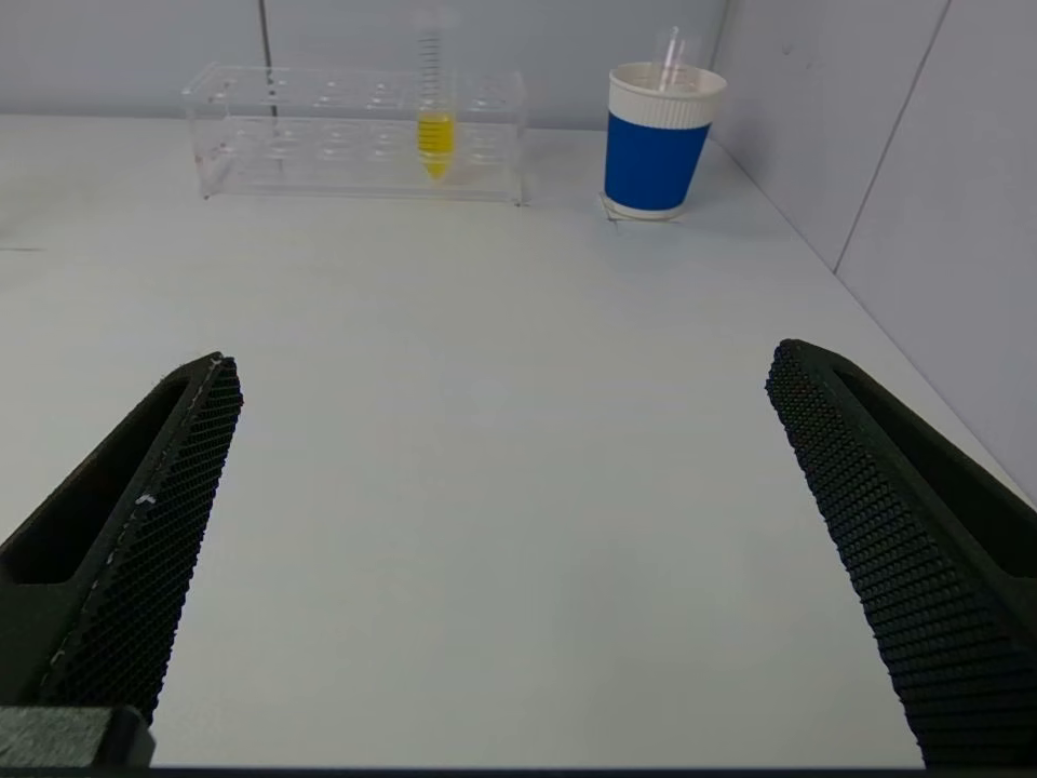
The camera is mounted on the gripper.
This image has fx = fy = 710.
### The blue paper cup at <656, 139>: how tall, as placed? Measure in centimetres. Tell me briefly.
It stands 8.9 cm high.

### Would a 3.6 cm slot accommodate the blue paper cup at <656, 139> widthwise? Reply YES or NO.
NO

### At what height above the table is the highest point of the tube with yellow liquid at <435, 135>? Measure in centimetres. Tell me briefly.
It reaches 7.8 cm.

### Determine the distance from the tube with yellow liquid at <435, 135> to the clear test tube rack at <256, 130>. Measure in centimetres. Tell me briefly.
Straight line: 17.1 cm.

